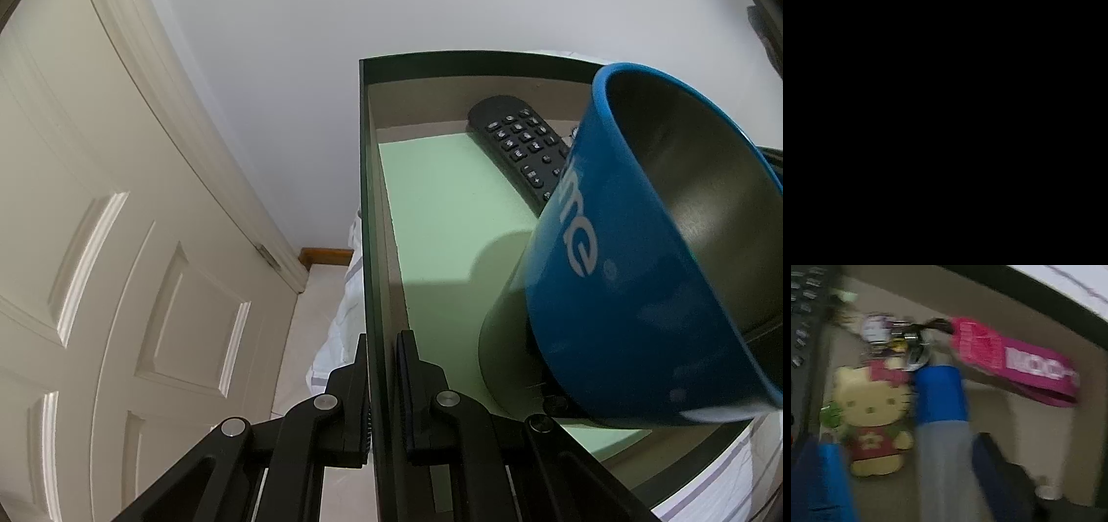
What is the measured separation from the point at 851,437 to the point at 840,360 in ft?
0.133

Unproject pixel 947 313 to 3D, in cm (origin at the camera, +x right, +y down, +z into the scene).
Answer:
(-0.1, -4.6, 16.4)

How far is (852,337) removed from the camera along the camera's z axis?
0.457 ft

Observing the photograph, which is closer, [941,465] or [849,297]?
[941,465]

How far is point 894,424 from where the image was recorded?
124mm

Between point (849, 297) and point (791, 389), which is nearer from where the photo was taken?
point (791, 389)

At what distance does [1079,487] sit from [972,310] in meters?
0.118

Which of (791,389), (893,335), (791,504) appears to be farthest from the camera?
(893,335)

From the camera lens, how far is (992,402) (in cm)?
14.7

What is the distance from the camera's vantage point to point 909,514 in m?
0.115

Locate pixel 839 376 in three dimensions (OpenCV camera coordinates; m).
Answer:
(-0.051, -0.008, 0.125)

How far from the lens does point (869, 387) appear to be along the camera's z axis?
127 millimetres

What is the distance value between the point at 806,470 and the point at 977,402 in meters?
0.087

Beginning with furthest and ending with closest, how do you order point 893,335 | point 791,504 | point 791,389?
point 893,335 → point 791,389 → point 791,504

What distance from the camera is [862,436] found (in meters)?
0.119

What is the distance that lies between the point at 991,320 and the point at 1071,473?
98 millimetres

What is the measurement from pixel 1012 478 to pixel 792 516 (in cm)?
6.7

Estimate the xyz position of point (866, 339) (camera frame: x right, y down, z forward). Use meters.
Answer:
(-0.042, -0.027, 0.138)

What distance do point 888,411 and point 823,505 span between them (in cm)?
5.0

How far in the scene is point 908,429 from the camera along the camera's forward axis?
12.6 centimetres

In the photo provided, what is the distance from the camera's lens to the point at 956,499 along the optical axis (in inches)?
4.44

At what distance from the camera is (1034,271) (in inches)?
8.59

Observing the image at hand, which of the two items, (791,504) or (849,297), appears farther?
(849,297)
